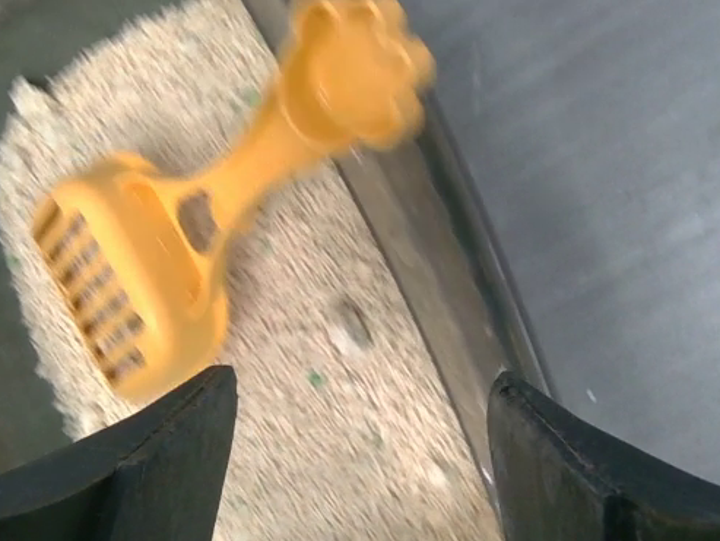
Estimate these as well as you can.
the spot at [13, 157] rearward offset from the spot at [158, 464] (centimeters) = 23.0
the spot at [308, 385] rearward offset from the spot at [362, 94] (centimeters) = 12.1
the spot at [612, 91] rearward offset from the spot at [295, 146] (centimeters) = 8.2
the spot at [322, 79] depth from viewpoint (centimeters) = 16.7
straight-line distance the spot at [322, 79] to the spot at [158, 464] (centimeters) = 11.0
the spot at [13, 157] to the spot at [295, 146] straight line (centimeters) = 21.0
